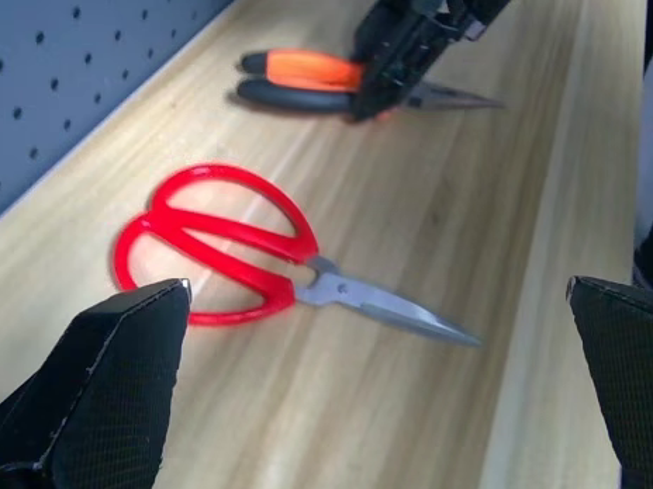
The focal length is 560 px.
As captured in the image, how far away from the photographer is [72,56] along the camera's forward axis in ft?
0.914

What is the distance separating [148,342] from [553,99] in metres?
0.337

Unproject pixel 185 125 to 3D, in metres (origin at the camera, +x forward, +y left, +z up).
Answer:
(0.304, 0.077, 0.065)

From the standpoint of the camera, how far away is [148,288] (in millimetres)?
94

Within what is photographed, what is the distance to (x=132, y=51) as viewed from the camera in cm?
31.6

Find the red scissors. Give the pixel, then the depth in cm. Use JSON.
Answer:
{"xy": [231, 253], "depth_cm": 25.9}

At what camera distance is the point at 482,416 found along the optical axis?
0.712ft

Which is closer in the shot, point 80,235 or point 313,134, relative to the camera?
point 80,235

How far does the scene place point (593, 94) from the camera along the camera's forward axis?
362 millimetres

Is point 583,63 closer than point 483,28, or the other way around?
point 483,28

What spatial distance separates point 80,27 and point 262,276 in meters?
0.159

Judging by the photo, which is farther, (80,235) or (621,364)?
(80,235)

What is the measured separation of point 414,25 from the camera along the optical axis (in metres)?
0.283

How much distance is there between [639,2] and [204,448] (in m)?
0.491

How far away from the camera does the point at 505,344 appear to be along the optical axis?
0.781 feet

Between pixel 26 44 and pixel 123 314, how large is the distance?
22.5 centimetres

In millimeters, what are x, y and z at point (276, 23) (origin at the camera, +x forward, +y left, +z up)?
(373, 34, 149)

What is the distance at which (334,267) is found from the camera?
9.89 inches
